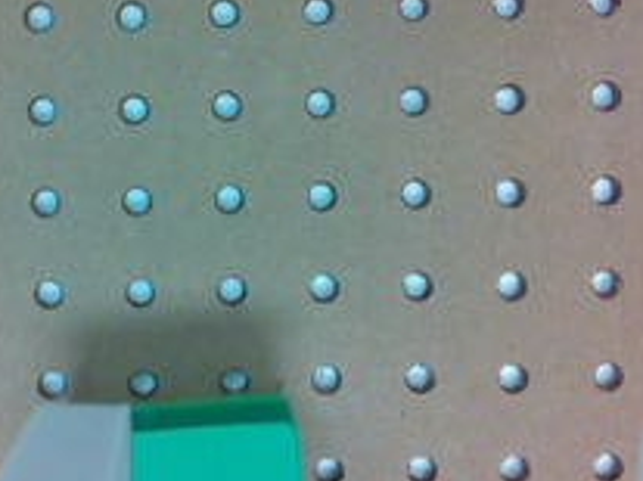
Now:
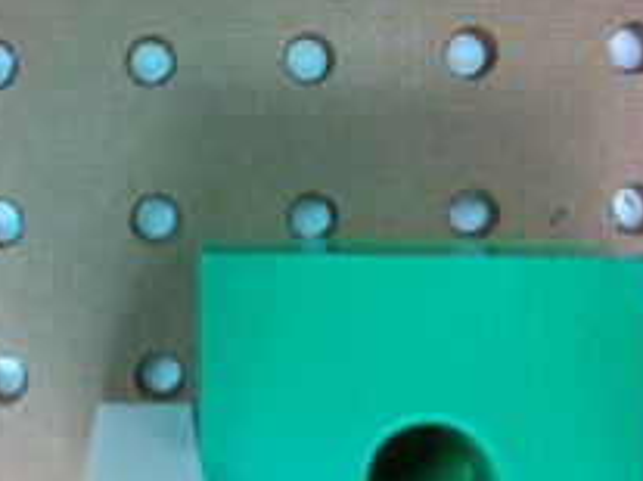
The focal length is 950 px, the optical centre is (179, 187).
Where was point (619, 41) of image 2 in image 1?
[318, 281]
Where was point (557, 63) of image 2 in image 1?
[280, 297]
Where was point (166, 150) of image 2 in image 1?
[58, 346]
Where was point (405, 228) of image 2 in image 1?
[195, 390]
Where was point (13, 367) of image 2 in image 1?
out of view
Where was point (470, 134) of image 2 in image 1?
[232, 337]
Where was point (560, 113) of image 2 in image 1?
[282, 325]
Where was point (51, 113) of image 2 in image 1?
out of view
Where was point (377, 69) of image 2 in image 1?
[179, 300]
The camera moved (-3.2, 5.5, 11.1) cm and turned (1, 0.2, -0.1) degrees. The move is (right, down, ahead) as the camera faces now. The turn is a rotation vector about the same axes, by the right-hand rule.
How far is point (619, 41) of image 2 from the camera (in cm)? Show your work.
Match in image 1: (318, 281)
Lens distortion: small
Corrected for the turn = (318, 281) rotated by (-1, -0.2, 0.1) degrees = (315, 298)
Parallax in x = 315 − 619 = -304 px
Pixels from centre = 315 − 179 = 136 px
Depth = (focal length × move right − pixels from centre × move ahead) ÷ parallax = (950 × (-3.2) − 136 × 11.1) ÷ (-304) = (-3040 − 1509.6) ÷ (-304) = -4549.6 ÷ (-304) = 15.0 cm
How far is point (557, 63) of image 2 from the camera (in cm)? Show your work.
Match in image 1: (280, 297)
Lens distortion: small
Corrected for the turn = (280, 297) rotated by (-1, -0.2, 0.1) degrees = (277, 314)
Parallax in x = 277 − 557 = -280 px
Pixels from centre = 277 − 179 = 98 px
Depth = (focal length × move right − pixels from centre × move ahead) ÷ parallax = (950 × (-3.2) − 98 × 11.1) ÷ (-280) = (-3040 − 1087.8) ÷ (-280) = -4127.8 ÷ (-280) = 14.7 cm
